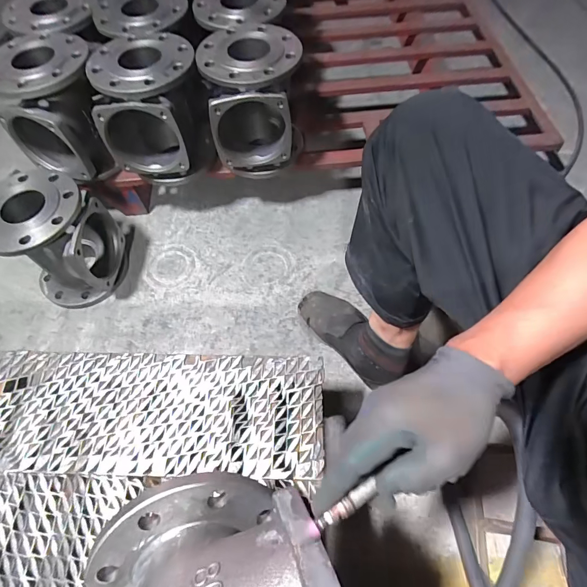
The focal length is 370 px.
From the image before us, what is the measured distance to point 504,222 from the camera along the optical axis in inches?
14.13

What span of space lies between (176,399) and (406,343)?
0.366 m

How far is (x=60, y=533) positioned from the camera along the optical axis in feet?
1.504

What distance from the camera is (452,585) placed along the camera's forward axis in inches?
22.78

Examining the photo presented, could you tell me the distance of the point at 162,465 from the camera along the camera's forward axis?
0.491m

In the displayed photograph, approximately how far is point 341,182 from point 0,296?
87.0 centimetres

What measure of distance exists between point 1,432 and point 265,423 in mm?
365

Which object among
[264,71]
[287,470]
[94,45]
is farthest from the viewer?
[94,45]

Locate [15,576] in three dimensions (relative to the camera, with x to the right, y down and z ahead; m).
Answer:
(-0.328, 0.334, 0.439)

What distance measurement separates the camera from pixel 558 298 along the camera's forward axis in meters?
0.295

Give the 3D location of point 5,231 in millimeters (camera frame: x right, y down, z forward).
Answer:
(-503, -109, 650)

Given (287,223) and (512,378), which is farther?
(287,223)

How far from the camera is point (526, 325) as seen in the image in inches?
11.45

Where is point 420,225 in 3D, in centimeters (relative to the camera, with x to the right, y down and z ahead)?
(13.4, -7.2, 39.3)

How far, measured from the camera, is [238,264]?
0.886 meters

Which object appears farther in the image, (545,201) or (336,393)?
(336,393)

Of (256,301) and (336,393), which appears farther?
(256,301)

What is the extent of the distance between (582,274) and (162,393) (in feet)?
1.662

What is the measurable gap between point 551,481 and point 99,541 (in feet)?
1.347

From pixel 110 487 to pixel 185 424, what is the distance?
11.4 cm

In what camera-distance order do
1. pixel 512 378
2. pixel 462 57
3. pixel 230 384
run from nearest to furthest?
pixel 512 378
pixel 230 384
pixel 462 57

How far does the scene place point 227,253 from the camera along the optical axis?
0.897 metres

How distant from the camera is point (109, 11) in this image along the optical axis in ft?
2.488
